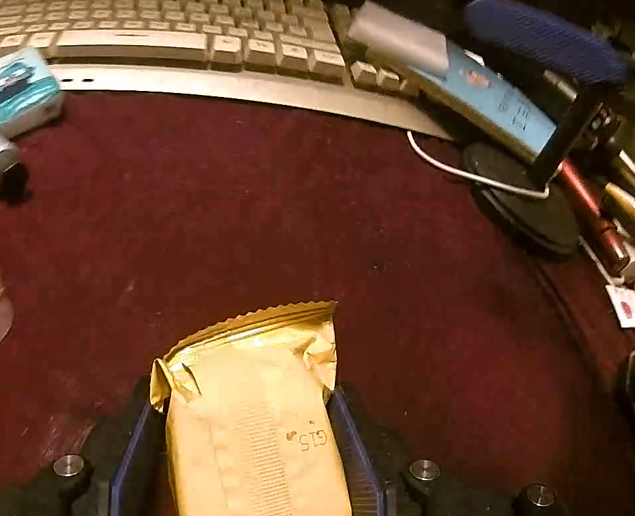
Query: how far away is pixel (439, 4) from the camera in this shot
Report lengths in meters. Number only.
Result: 0.335
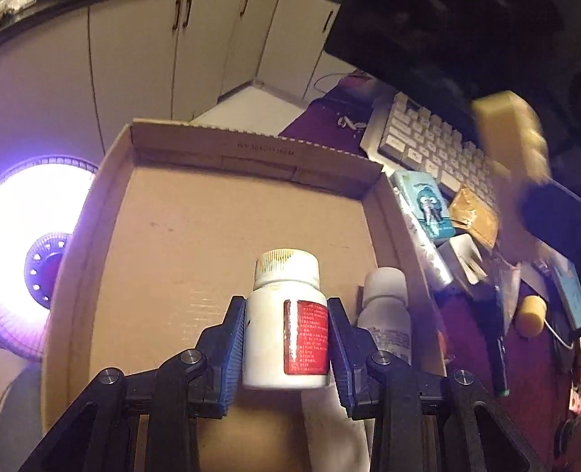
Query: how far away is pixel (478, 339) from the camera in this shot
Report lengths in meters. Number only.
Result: 0.205
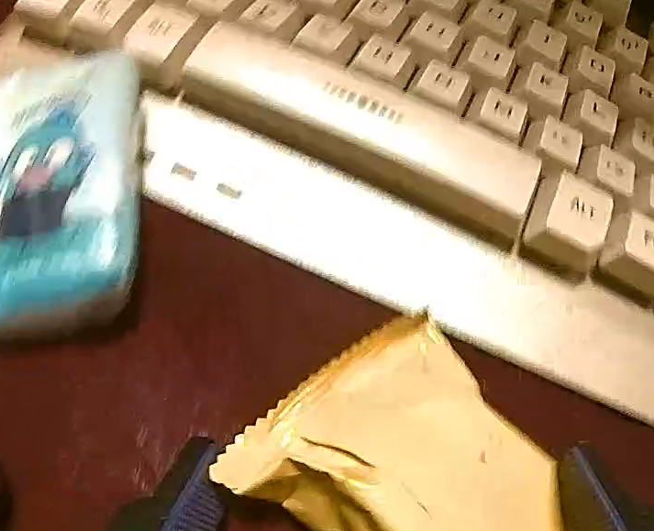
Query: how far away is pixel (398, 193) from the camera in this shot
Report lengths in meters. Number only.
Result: 0.155
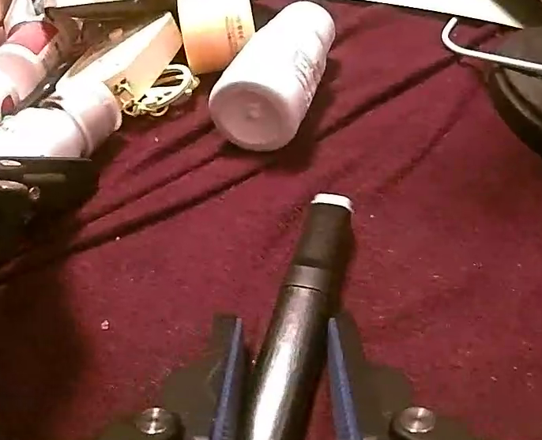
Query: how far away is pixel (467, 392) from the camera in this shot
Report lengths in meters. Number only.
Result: 0.112
